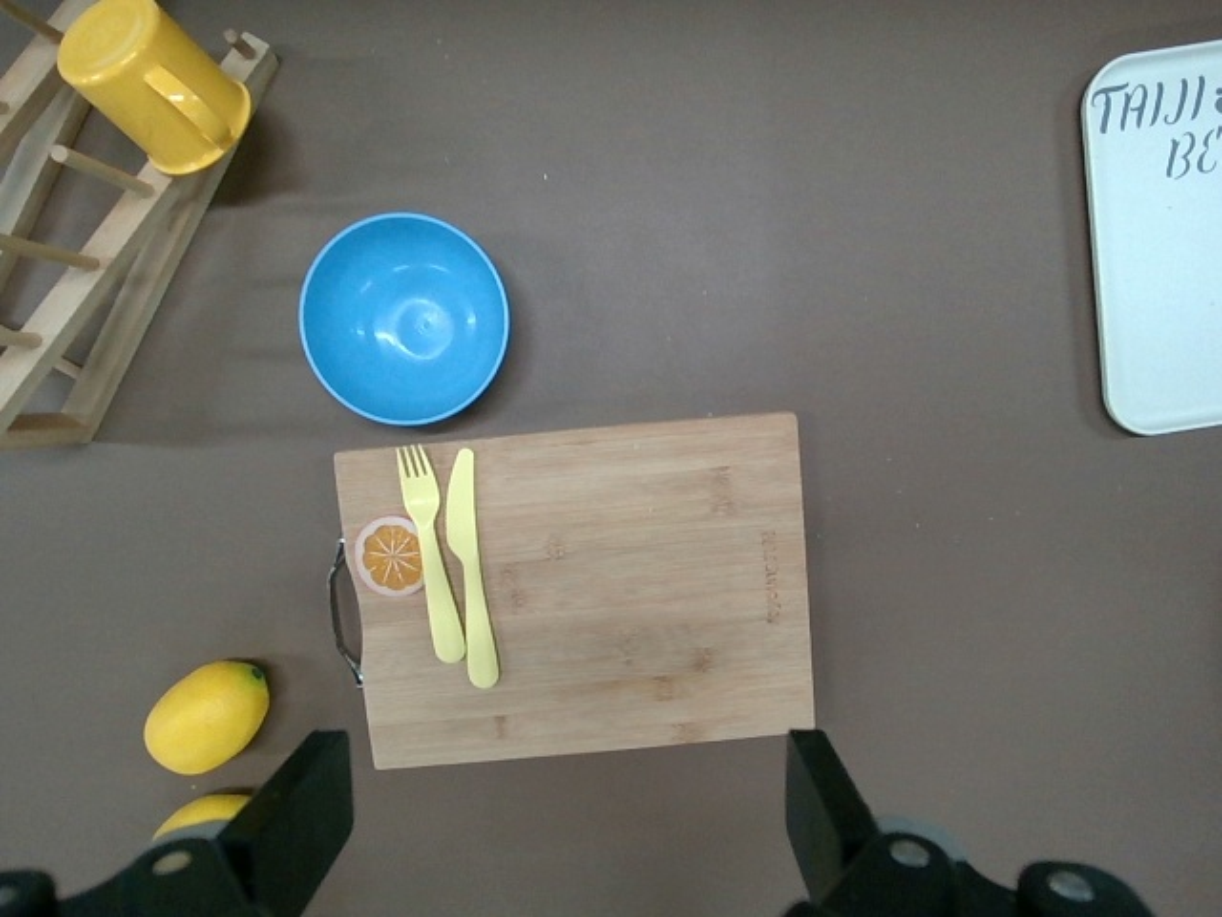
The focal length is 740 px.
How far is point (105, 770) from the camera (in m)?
0.552
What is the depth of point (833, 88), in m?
0.514
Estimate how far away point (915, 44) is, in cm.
51.2
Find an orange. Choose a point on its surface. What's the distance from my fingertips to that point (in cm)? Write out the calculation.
Where the fingertips would meet: at (570, 746), depth ~ 16.4 cm
Orange: at (388, 549), depth ~ 52.5 cm
Forward = object depth - fingertip depth = 52.5 - 16.4 = 36.1 cm
Right of the fingertips ~ -15.2 cm
Down from the fingertips ~ -0.4 cm
Total distance = sqrt(forward**2 + right**2 + down**2) = sqrt(36.1**2 + (-15.2)**2 + (-0.4)**2) = 39.2 cm
